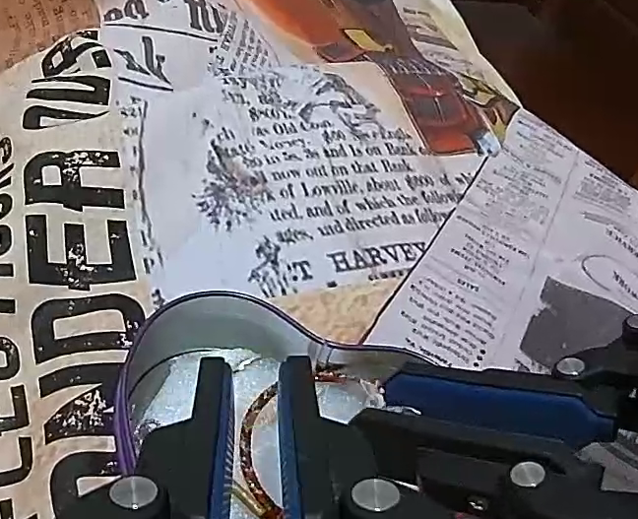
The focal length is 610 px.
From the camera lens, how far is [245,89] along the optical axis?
0.965 feet

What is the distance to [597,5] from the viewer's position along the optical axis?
1807mm

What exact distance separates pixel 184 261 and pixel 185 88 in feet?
0.333

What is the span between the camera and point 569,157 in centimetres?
33.4

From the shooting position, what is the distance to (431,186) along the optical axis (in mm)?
289

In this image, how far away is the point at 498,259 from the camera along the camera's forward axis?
0.264 meters

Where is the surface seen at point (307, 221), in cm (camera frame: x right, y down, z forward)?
(-0.5, -1.6, 25.3)

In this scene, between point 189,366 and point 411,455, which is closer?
point 411,455

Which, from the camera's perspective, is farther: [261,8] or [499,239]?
[261,8]

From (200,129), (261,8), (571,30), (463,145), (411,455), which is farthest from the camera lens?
(571,30)

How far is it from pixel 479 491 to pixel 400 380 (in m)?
0.043

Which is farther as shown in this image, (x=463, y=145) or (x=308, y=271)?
(x=463, y=145)

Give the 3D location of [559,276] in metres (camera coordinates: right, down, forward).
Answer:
(0.111, 0.009, 0.262)

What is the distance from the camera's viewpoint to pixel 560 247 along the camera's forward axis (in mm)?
276

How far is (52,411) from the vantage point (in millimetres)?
169

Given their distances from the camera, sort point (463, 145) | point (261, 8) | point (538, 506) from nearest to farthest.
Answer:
point (538, 506) → point (463, 145) → point (261, 8)

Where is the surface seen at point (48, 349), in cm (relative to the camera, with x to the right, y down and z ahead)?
(-8.9, 3.1, 18.7)

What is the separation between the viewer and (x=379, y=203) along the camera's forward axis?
0.887 ft

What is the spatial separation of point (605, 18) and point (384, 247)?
6.542ft

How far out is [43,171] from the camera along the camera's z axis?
21.9 centimetres

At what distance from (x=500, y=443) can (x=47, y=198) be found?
0.180 m

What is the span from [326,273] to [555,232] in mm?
126
